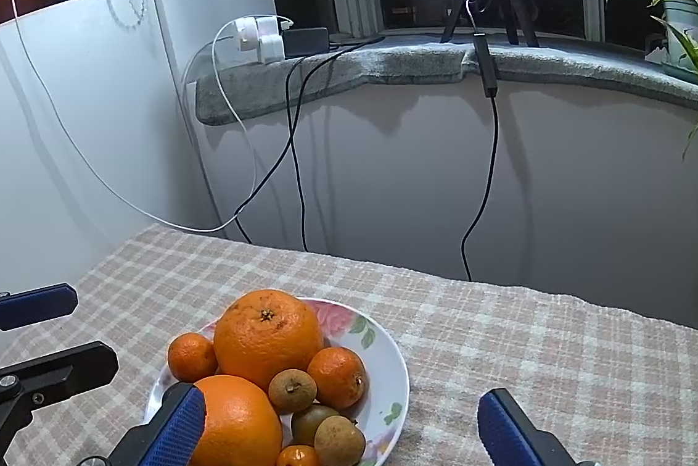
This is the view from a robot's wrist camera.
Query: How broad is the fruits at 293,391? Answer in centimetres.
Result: It's about 2.8cm across.
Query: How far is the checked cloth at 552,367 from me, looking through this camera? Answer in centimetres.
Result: The checked cloth at 552,367 sits about 24.6cm away.
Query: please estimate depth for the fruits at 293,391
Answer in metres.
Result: Somewhere near 0.207m.
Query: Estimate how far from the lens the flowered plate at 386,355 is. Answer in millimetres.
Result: About 248mm from the camera.
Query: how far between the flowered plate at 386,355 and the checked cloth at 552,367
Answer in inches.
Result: It's about 5.0in.
